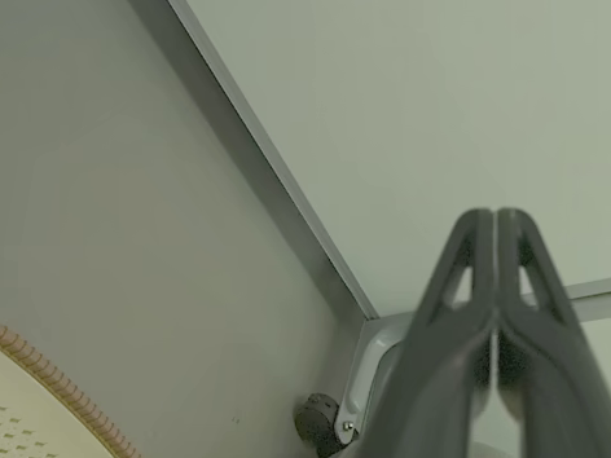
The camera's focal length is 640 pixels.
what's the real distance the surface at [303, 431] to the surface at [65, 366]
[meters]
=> around 0.371 m
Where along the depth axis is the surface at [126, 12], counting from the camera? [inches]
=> around 30.9 in
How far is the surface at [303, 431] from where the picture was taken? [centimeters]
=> around 90.5 cm
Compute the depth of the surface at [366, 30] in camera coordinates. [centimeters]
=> around 70.3 cm
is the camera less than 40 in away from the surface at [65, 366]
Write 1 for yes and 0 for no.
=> 1
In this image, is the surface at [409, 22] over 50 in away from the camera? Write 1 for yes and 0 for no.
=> 0
